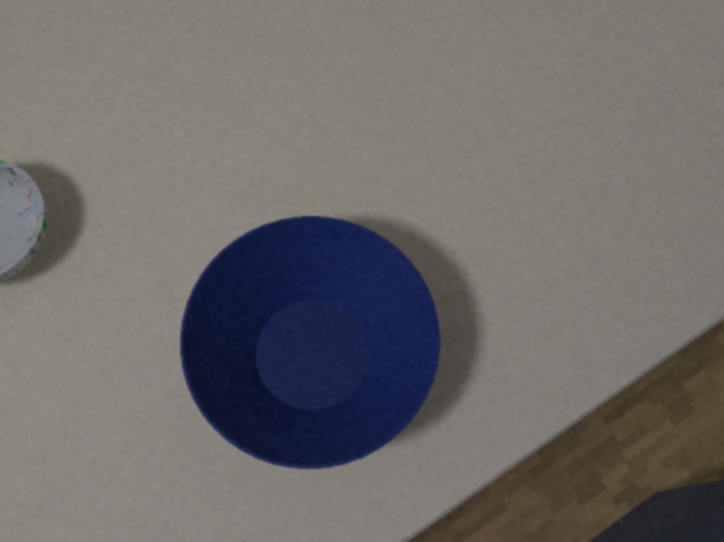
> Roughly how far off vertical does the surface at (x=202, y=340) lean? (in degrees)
Approx. 39 deg
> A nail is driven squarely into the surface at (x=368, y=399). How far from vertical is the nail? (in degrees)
Approx. 49 deg
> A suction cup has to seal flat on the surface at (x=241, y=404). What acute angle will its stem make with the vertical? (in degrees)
Approx. 50 deg
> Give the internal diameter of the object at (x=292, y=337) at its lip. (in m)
Approx. 0.145 meters
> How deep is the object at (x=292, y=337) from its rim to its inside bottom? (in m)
Approx. 0.045 meters
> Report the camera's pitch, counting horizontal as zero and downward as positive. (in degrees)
Approx. 70 deg
